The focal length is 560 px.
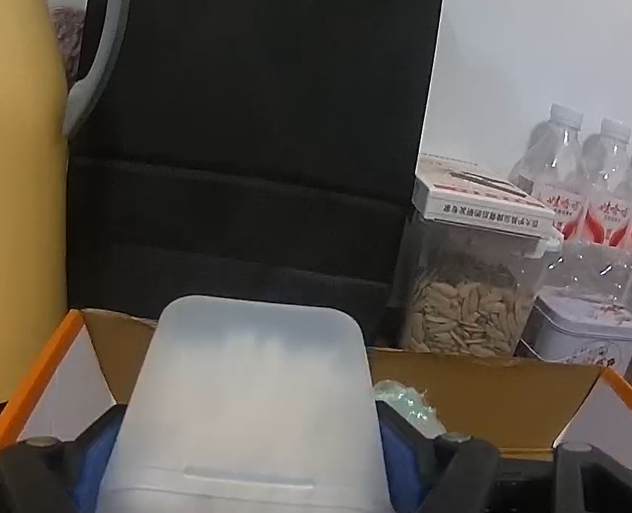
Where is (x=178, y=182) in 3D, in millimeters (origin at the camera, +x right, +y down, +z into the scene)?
(-100, -55, 398)

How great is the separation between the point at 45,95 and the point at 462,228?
11.14 inches

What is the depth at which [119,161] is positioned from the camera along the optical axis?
392 millimetres

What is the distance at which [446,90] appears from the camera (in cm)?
49.8

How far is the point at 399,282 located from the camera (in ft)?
1.468

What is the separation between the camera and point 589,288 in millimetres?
512

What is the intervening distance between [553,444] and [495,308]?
119 millimetres

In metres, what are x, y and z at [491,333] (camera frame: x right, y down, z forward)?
(0.141, 0.060, 0.428)

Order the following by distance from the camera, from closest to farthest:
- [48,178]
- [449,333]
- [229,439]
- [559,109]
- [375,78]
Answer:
[229,439] → [48,178] → [375,78] → [449,333] → [559,109]

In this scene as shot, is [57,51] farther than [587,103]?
No

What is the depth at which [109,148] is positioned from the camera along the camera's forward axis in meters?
0.389

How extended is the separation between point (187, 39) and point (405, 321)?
272 mm

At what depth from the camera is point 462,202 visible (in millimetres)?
365

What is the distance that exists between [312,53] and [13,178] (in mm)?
219

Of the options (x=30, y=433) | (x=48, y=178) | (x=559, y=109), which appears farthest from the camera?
(x=559, y=109)

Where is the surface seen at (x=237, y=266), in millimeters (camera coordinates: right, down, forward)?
(-59, 8, 417)

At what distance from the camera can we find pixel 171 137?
39.1cm

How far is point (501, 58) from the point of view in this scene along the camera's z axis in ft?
1.607

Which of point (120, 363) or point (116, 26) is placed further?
point (120, 363)

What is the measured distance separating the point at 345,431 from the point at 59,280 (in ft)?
0.872

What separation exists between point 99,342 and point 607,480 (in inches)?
10.42

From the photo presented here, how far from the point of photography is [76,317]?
269 mm

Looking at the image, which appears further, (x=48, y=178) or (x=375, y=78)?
(x=375, y=78)
